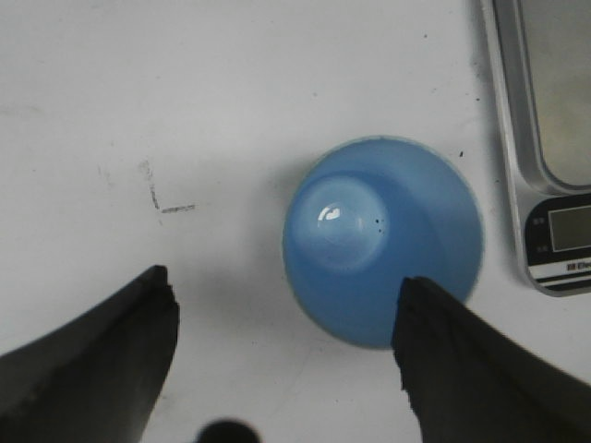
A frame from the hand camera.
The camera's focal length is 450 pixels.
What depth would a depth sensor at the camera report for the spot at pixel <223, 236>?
about 23.8 cm

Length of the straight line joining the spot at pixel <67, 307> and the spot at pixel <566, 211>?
about 25.8 cm

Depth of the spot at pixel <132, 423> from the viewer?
about 9.2 cm

